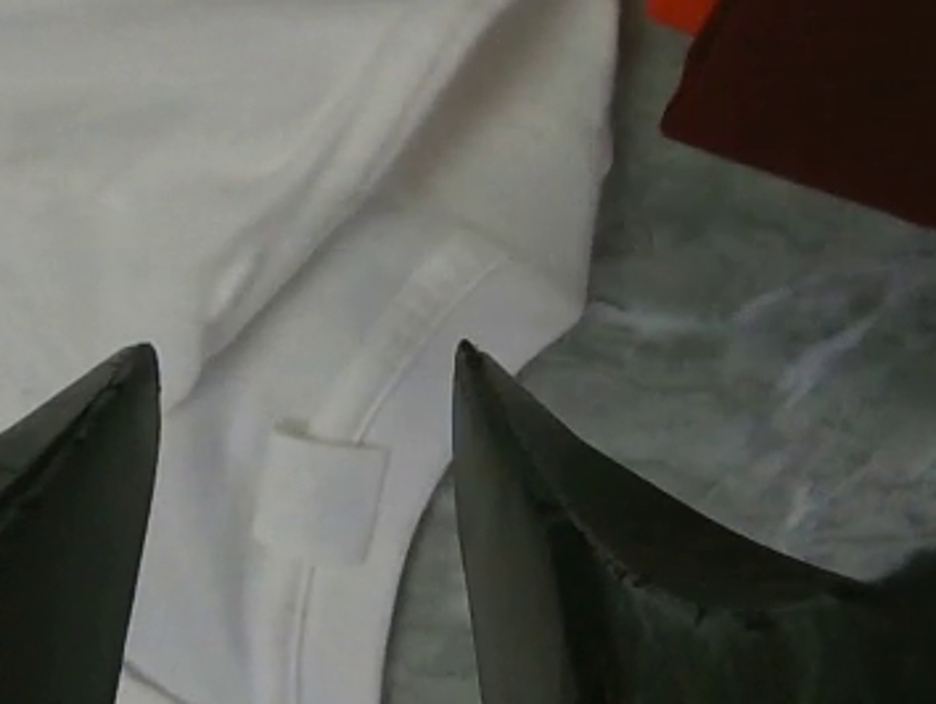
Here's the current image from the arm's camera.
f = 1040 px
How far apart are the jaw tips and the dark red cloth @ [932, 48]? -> The distance separating the dark red cloth @ [932, 48] from the fingertips is 93mm.
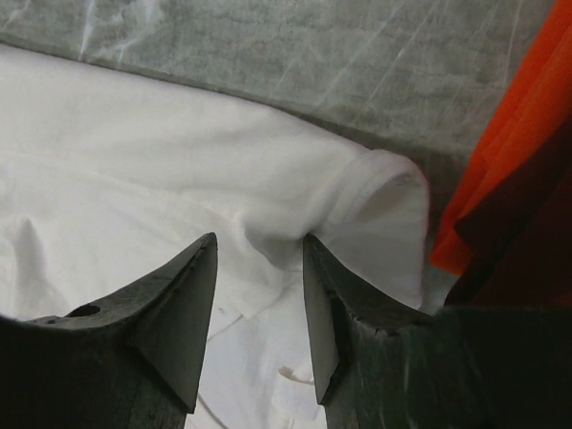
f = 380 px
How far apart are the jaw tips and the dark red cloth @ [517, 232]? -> The distance separating the dark red cloth @ [517, 232] from the fingertips is 87mm.
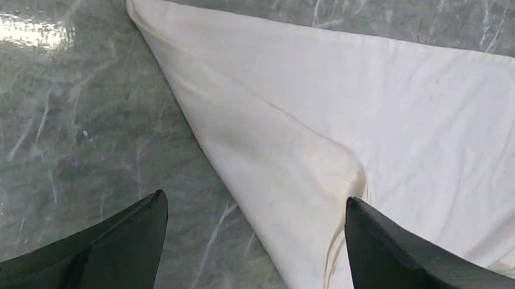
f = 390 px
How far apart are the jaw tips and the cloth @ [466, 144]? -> The distance separating the cloth @ [466, 144] from the fingertips is 316mm.
